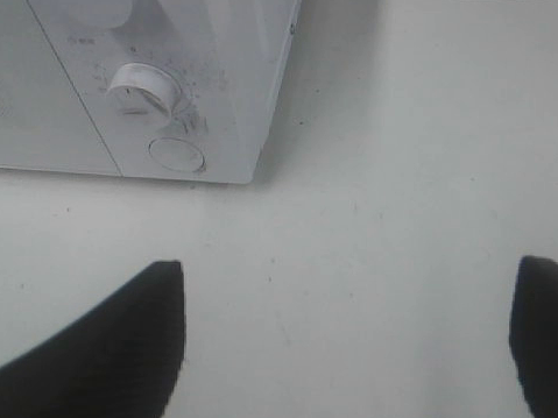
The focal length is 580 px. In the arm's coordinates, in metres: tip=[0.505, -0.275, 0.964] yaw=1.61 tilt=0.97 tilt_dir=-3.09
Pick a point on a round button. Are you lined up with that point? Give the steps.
Round button: pixel (176, 153)
Going straight down, the gripper lands: below the picture
Error right in the picture ≈ -0.109 m
Error up in the picture ≈ 0.174 m
Picture right, in the arm's axes = (cos(yaw), sin(yaw)) = (cos(1.61), sin(1.61)) = (-0.039, 0.999)
Picture up, in the arm's axes = (-sin(yaw), cos(yaw)) = (-0.999, -0.039)
Move = error right × picture right + error up × picture up = -0.109 × (-0.039, 0.999) + 0.174 × (-0.999, -0.039) = (-0.170, -0.116) m
Target = tip + move = (0.505, -0.275) + (-0.170, -0.116) = (0.335, -0.391) m
Distance to move = √((-0.170)² + (-0.116)²) = 0.206 m
Lined up (within 0.02 m)? 0.206 ≥ 0.02, so no
